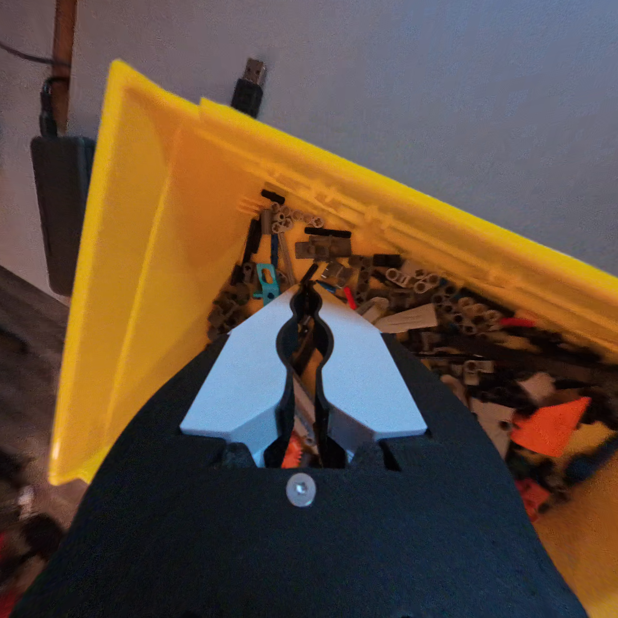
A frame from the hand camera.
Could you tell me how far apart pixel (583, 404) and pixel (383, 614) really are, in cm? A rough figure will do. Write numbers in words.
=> Seventeen centimetres.
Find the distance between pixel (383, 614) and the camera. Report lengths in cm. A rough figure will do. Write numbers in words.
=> Four centimetres.
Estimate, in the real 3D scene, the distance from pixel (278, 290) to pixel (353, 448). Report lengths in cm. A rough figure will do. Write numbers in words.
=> Twelve centimetres.
